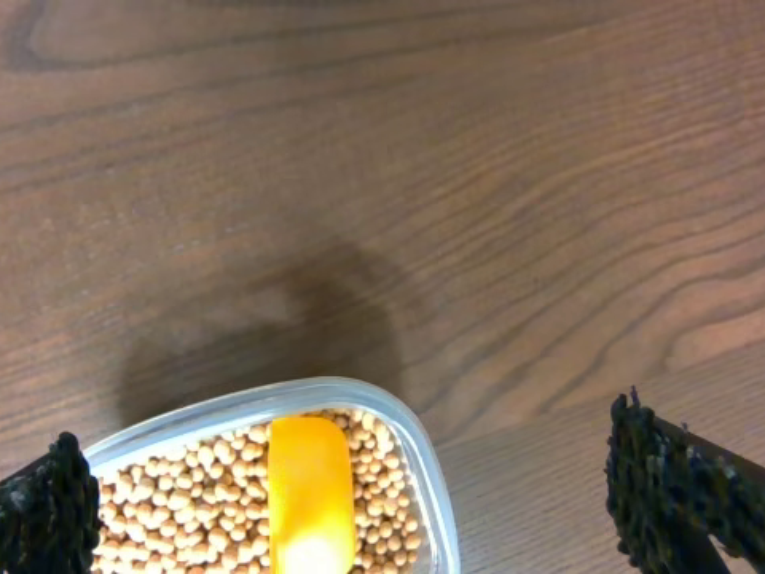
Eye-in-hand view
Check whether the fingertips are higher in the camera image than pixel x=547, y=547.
yes
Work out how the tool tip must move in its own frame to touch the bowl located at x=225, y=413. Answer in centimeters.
4.2 cm left; 5.8 cm down; 9.0 cm forward
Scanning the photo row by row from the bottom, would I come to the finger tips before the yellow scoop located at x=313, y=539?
no
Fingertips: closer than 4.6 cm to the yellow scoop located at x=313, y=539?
no
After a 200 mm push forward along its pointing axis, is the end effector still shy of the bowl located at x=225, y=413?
no
